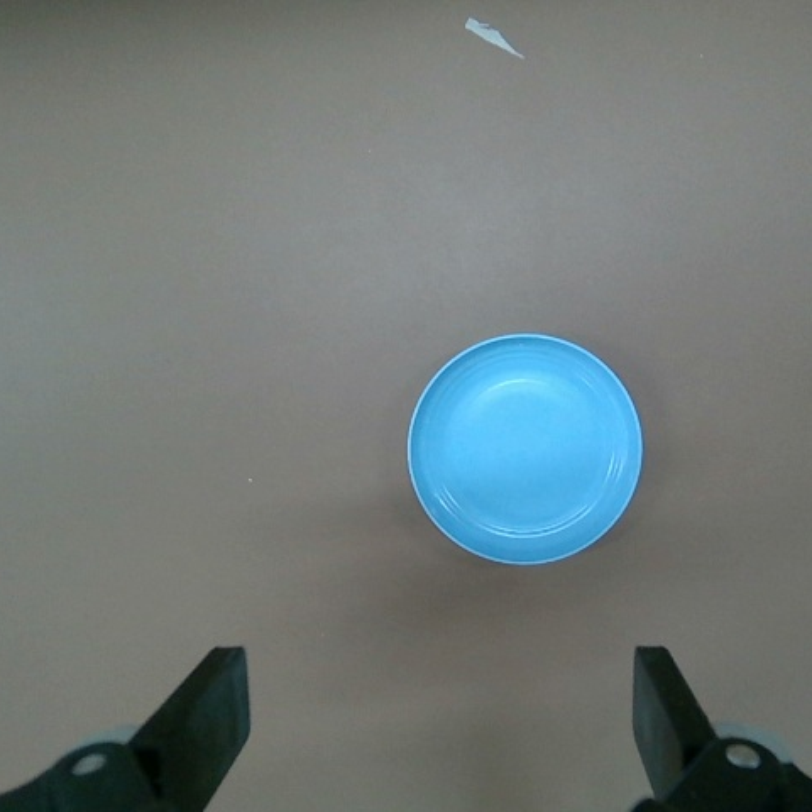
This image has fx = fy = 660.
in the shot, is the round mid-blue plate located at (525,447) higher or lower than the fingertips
Higher.

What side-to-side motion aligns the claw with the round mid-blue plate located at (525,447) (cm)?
Right: 4.5 centimetres.

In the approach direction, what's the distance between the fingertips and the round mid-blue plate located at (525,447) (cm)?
40.8 centimetres.

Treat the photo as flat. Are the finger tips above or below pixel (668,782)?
Above.

